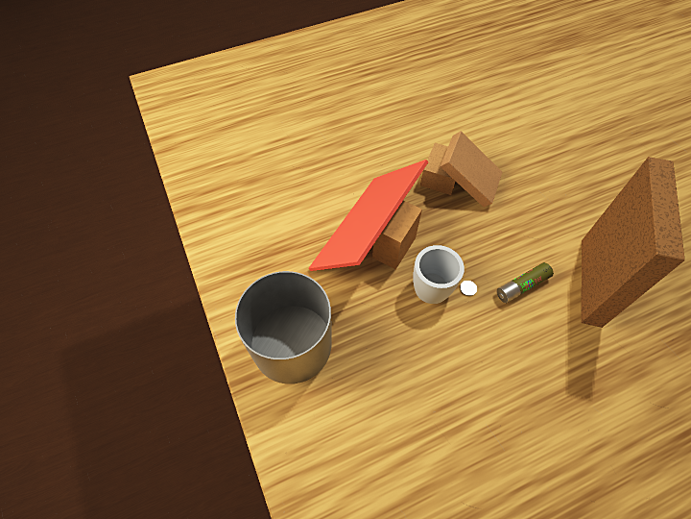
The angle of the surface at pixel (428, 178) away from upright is 0 deg.
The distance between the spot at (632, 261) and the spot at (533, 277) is 4.3in.
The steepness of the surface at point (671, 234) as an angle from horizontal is 0 deg.
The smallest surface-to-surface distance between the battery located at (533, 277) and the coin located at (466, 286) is 0.8in.
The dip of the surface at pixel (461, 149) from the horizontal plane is 36 deg.
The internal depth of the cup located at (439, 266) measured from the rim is 1.8in.
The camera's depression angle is 60 deg.
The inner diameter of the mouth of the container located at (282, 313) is 3.3in.
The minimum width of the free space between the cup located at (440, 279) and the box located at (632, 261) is 5.4in.
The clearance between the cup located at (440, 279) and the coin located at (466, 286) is 0.4in.
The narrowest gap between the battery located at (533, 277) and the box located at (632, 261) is 1.4in.
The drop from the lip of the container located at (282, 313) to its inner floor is 2.9in.
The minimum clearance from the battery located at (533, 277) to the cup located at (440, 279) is 1.9in.
